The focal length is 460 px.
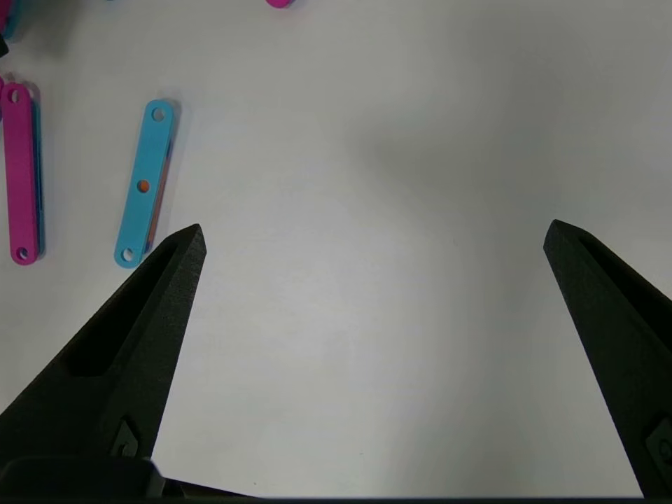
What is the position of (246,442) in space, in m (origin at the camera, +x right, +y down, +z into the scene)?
(-0.068, 0.145, 0.343)

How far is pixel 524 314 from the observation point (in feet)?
1.010

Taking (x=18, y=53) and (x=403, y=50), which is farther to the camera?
(x=18, y=53)

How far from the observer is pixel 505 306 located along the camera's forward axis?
30.9 centimetres

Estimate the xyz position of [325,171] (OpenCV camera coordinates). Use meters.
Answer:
(-0.007, -0.055, 0.314)

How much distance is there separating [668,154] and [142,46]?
0.359m

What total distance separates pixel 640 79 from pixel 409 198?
16.2 cm

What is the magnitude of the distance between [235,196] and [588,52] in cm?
25.0

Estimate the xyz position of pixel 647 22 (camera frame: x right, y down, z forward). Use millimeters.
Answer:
(195, -144, 283)

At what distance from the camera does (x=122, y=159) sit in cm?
33.0

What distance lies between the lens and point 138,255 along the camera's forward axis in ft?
1.060

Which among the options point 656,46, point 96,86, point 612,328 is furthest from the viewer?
point 96,86

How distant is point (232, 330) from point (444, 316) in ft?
0.500

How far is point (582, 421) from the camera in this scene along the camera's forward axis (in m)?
0.310

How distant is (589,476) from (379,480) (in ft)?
0.482

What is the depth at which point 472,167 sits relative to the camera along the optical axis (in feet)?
0.994

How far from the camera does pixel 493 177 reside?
0.991ft

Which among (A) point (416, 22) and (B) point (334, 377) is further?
(B) point (334, 377)

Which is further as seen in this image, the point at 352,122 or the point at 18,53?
the point at 18,53

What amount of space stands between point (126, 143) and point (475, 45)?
25.0 cm

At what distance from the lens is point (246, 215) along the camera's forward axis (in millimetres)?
324

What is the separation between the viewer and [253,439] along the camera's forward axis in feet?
1.122

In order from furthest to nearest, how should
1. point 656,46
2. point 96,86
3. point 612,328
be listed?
point 96,86 > point 656,46 > point 612,328
